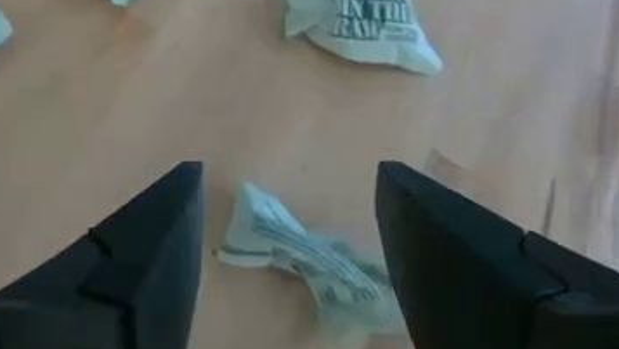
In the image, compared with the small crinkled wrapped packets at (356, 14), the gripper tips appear lower.
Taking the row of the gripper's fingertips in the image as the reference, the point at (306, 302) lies below it.
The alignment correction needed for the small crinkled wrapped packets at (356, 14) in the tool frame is 2.0 centimeters to the right and 2.0 centimeters up.
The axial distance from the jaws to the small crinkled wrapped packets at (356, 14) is 6.3 centimeters.
